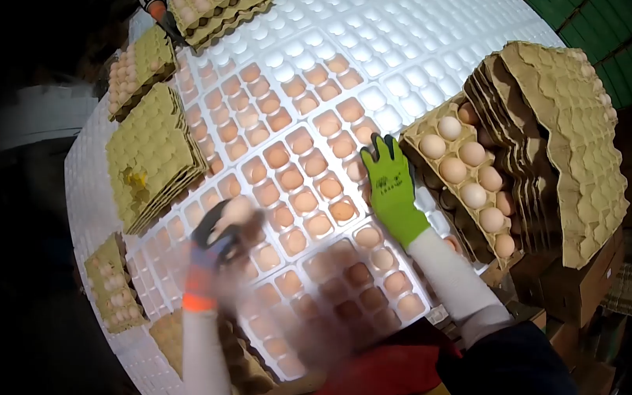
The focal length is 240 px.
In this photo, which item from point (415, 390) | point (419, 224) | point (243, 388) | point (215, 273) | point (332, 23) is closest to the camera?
point (415, 390)

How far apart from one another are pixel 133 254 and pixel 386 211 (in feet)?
2.245

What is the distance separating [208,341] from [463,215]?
471 millimetres

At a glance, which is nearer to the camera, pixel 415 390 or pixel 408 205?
pixel 415 390

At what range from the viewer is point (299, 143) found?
1.655 feet

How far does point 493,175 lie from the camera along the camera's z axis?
0.957 feet

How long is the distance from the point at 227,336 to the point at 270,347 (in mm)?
99

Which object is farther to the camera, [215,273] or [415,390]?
[215,273]

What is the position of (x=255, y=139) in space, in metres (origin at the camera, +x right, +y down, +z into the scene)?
(-0.140, -0.133, 0.531)

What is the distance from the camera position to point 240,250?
491mm

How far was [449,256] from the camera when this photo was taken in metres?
0.322

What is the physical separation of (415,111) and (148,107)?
647 millimetres

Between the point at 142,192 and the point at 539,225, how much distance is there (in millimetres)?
745

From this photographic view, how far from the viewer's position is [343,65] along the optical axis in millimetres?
513

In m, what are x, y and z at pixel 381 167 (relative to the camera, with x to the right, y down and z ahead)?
(0.107, -0.049, 0.381)

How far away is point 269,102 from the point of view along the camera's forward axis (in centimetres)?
53.3

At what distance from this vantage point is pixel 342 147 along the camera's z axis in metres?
0.508

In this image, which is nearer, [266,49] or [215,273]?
[215,273]

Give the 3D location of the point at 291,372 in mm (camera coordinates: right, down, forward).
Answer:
(-62, 395, 435)

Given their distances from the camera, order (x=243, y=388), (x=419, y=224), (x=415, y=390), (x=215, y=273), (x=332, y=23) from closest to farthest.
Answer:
1. (x=415, y=390)
2. (x=215, y=273)
3. (x=419, y=224)
4. (x=243, y=388)
5. (x=332, y=23)

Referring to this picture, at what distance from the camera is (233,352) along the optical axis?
0.417 metres

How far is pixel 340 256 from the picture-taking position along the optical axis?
1.593 feet

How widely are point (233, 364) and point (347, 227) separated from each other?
0.404 metres
